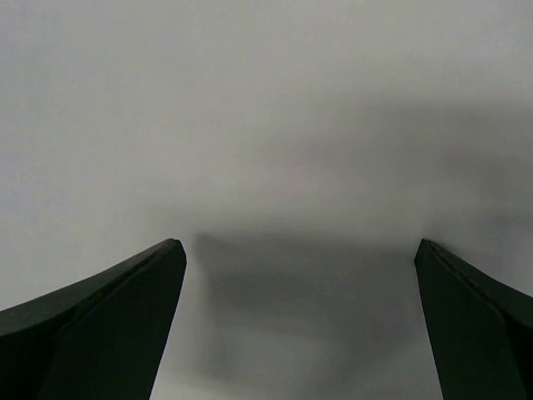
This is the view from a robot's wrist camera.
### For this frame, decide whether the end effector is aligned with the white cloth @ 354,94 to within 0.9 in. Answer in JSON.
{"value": false}

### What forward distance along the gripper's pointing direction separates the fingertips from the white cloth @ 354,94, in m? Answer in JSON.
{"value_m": 0.032}

